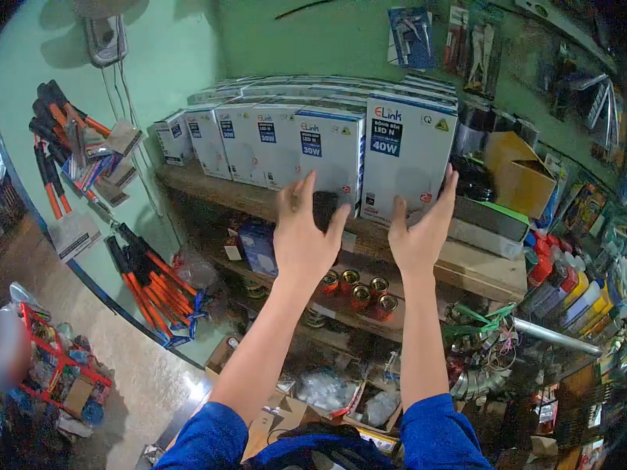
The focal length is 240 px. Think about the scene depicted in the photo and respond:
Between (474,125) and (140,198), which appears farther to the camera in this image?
(140,198)

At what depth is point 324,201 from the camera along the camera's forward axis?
0.376m

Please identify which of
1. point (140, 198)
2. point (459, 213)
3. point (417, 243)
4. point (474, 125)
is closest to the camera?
point (417, 243)

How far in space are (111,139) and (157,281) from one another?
0.476 meters

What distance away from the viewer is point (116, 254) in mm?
559

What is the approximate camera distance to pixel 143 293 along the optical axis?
2.098ft

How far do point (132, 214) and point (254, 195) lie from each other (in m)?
0.464

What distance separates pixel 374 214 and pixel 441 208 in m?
0.133

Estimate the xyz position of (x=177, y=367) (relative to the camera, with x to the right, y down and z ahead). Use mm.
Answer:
(-989, 960, 1355)

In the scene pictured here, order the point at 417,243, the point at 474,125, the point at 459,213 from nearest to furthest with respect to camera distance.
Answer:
the point at 417,243 < the point at 459,213 < the point at 474,125

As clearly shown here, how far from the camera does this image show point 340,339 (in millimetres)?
929

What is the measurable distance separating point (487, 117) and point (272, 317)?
1.859 ft

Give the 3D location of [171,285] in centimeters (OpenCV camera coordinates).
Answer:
(-49.8, 17.3, 72.9)

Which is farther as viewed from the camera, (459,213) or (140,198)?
(140,198)

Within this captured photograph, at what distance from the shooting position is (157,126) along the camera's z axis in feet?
1.825

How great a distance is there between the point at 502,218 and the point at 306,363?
1.034 metres

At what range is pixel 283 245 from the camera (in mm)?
328

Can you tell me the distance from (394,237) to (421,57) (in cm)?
50.5

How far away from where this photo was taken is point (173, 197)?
683mm

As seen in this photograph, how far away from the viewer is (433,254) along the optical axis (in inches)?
12.31

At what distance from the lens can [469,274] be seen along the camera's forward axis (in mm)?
328

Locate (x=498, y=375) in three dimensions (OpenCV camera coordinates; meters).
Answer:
(0.398, 0.294, 0.331)
